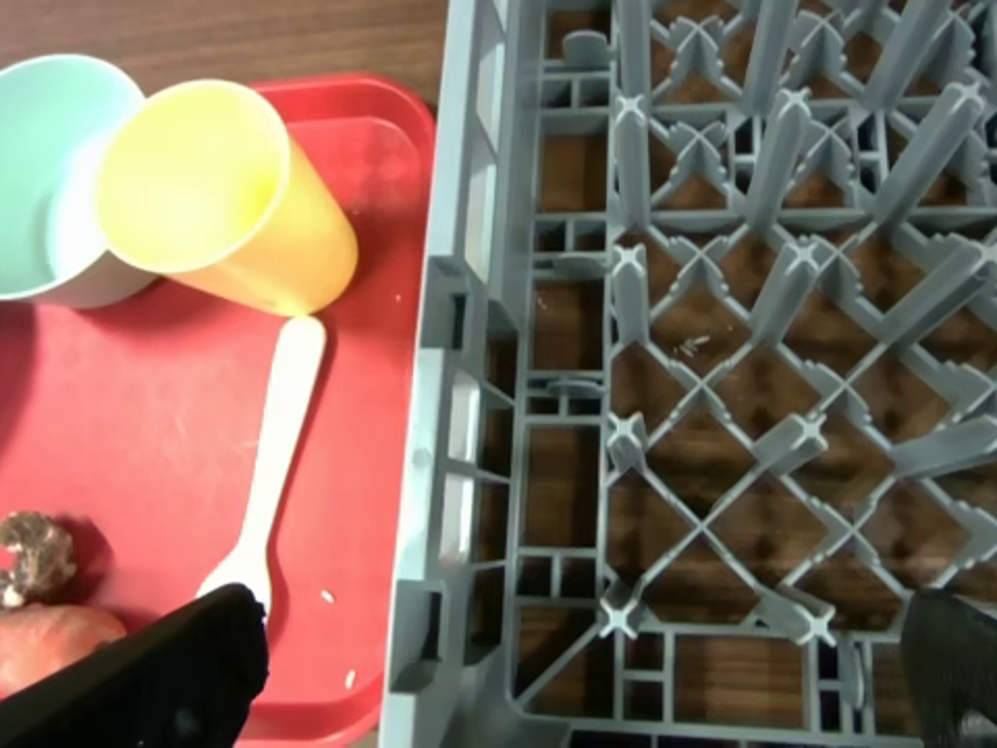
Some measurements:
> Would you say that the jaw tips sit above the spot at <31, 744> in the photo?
Yes.
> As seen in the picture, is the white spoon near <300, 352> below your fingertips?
No.
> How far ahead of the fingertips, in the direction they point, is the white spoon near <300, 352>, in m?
The white spoon near <300, 352> is 0.207 m ahead.
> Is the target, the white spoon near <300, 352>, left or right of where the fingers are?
My answer: left.
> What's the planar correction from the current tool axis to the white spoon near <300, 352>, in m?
It's 0.128 m left and 0.047 m down in the gripper's frame.
